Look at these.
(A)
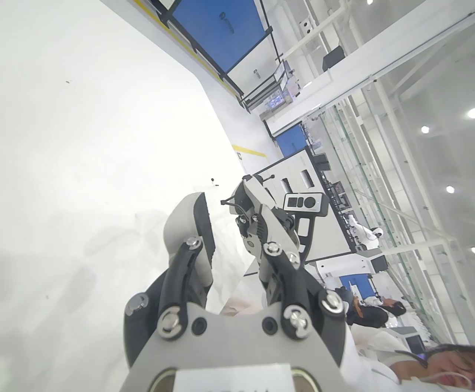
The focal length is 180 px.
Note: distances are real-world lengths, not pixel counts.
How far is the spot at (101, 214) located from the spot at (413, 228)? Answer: Best guess: 18.6 ft.
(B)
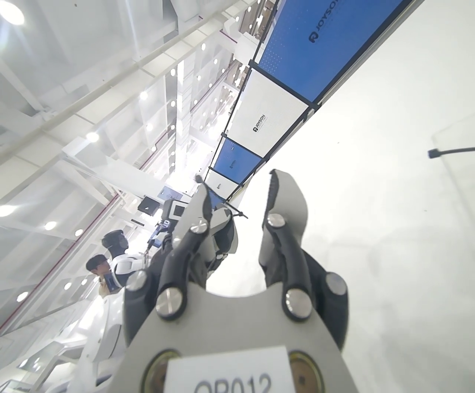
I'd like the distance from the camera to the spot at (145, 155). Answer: That's 25.0 ft.
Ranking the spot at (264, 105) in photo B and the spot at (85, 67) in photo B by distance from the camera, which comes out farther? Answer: I'd go with the spot at (85, 67) in photo B.
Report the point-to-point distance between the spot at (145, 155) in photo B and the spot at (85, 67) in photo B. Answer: Best guess: 11.1 ft.
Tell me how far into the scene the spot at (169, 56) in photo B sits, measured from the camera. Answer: About 21.2 ft.
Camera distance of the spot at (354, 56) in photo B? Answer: 6.0 ft from the camera.
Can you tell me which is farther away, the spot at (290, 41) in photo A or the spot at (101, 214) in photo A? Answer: The spot at (290, 41) in photo A is farther.
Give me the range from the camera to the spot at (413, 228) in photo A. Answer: 12.6 ft or so.
